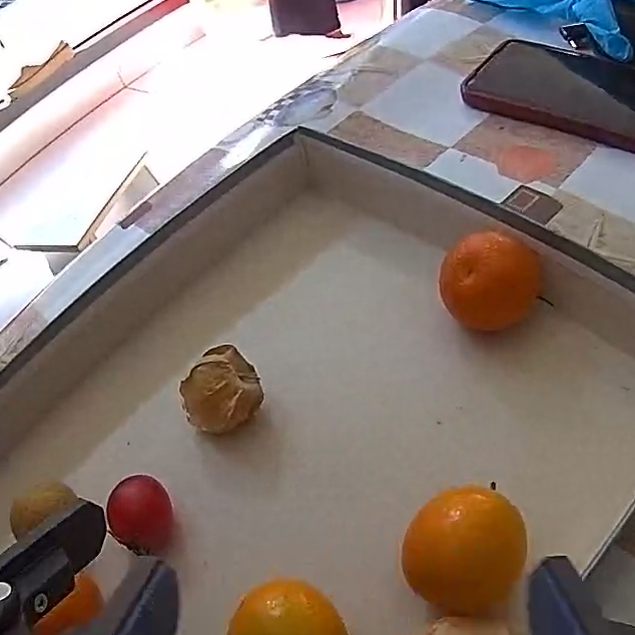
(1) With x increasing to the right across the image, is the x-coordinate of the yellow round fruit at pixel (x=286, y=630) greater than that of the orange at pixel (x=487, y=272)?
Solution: No.
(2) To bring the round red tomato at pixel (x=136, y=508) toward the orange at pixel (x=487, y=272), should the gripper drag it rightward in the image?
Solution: Yes.
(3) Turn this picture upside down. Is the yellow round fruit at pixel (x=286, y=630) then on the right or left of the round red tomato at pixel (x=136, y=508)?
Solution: Left.
